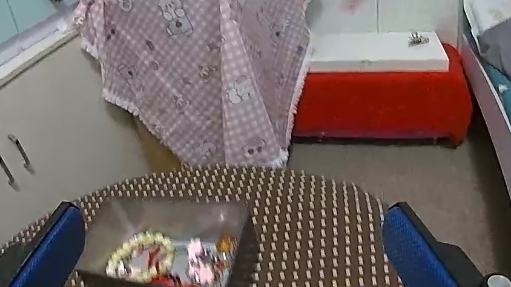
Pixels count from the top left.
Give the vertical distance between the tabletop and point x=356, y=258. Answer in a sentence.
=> Point x=356, y=258 is 0 millimeters above the tabletop.
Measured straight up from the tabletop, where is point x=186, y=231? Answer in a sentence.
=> Relative to the tabletop, the height of point x=186, y=231 is 21 millimeters.
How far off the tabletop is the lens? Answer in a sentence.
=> The camera is 299 millimeters above the tabletop.
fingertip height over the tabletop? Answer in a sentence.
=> To bring its tips level with the tabletop, the hand must descend 204 millimeters.
